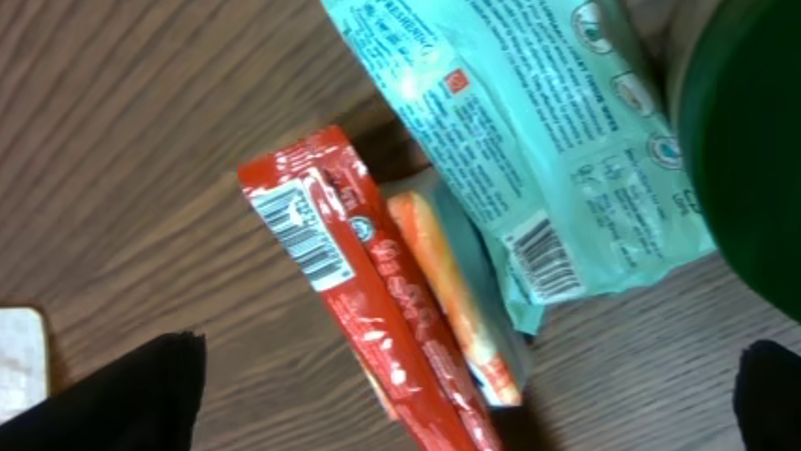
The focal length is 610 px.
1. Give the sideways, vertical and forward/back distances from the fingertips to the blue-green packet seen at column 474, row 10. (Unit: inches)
0 inches to the right, 2 inches up, 3 inches forward
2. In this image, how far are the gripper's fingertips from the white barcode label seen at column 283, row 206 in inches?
About 4 inches
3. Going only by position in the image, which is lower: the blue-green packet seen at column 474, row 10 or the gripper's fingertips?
The gripper's fingertips
